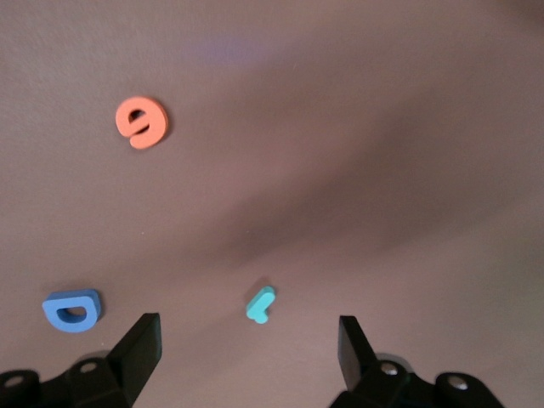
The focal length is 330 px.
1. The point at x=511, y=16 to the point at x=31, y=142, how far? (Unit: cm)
Roughly 27.9 cm
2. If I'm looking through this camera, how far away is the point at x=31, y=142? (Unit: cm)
Roughly 18.1 cm
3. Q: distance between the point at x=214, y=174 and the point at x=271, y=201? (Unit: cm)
Roughly 3.9 cm
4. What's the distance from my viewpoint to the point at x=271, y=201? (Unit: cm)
Roughly 21.1 cm
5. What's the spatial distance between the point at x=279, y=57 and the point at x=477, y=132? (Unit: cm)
Roughly 13.6 cm
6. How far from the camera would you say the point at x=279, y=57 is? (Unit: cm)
Roughly 18.0 cm
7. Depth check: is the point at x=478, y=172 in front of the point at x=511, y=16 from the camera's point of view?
No
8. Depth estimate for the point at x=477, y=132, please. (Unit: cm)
Roughly 21.0 cm
